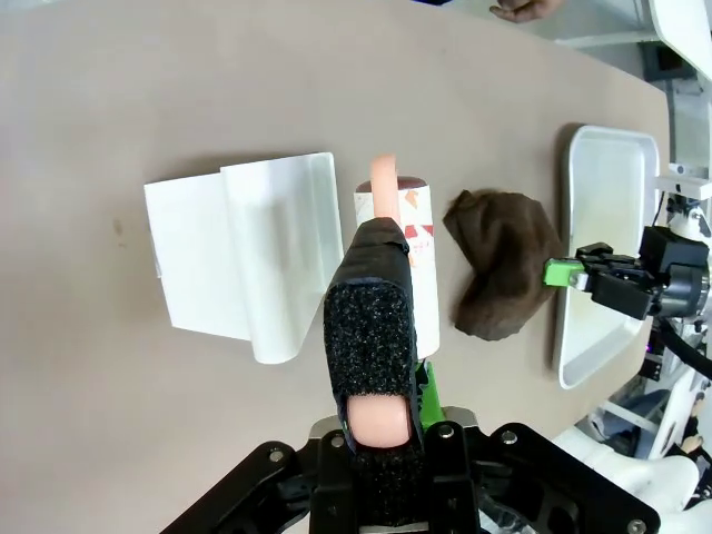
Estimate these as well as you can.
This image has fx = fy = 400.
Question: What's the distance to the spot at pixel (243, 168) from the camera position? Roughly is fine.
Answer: approximately 184 millimeters

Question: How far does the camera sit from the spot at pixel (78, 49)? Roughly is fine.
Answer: approximately 185 millimeters

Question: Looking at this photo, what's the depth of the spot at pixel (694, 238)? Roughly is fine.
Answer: approximately 292 millimeters

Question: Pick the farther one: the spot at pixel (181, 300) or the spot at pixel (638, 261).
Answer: the spot at pixel (638, 261)

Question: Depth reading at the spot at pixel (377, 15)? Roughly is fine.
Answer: approximately 283 millimeters

